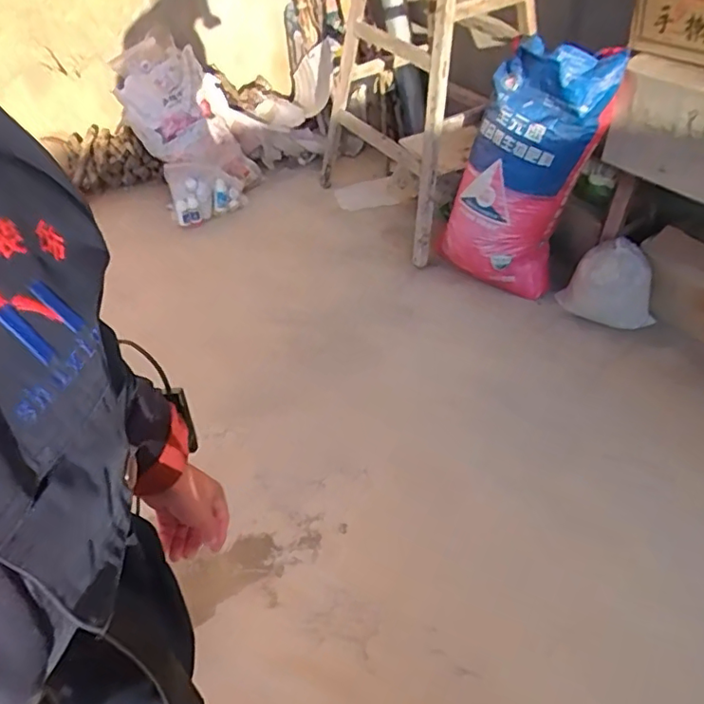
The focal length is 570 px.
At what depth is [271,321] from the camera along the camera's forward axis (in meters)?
1.797

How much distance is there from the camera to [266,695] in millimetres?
1064

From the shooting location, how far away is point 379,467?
4.652 ft

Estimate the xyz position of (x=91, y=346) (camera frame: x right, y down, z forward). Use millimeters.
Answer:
(-100, -2, 217)

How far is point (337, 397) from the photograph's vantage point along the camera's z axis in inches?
62.28

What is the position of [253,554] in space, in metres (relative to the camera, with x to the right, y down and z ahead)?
(-0.221, 0.456, 1.273)

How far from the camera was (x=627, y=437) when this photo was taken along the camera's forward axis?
144.7 cm

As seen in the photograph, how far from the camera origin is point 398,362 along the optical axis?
1.638 metres

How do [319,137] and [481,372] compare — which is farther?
[319,137]

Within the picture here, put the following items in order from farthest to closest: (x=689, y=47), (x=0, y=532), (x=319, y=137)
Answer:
(x=319, y=137), (x=689, y=47), (x=0, y=532)

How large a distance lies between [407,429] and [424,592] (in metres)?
0.423

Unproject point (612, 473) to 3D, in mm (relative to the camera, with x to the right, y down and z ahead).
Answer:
(636, 298, 1382)

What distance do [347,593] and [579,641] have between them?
1.552 ft

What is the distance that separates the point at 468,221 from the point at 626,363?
621mm

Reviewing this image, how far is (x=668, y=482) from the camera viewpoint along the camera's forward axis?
1346 millimetres

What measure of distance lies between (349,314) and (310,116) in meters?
1.119

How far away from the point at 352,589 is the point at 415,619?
0.143 meters

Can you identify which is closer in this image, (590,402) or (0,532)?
(0,532)

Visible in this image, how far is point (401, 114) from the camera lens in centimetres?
246.2

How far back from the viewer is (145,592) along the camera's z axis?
1.376 ft

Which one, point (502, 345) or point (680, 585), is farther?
point (502, 345)

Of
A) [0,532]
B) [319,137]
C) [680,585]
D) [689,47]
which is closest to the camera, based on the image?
[0,532]

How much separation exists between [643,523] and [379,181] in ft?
5.260
